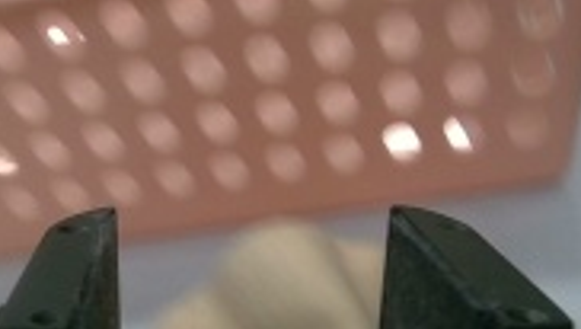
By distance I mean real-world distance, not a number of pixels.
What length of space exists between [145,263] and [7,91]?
6.1cm

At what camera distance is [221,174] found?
0.605ft

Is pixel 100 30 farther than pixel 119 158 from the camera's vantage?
No

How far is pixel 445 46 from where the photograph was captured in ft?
0.540

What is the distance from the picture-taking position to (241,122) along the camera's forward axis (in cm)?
17.4

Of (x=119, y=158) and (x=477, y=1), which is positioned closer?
(x=477, y=1)

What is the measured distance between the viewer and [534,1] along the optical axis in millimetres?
160

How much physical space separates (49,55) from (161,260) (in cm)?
6.5

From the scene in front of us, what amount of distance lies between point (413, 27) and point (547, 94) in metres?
0.039

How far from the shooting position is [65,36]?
0.156 metres

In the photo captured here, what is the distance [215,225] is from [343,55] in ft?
0.204

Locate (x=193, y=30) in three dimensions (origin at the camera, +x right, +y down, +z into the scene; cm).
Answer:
(-2.2, -3.0, 15.7)

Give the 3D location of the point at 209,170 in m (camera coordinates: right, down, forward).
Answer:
(-0.022, 0.002, 0.184)

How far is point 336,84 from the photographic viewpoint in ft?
0.554

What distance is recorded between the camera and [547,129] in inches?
7.18

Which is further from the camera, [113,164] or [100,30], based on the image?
[113,164]

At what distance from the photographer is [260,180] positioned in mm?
187

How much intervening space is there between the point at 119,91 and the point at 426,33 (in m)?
0.072

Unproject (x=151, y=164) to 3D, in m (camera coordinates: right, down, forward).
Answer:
(-0.037, 0.000, 0.181)

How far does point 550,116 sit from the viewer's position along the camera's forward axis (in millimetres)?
180

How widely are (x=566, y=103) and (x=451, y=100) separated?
0.028m
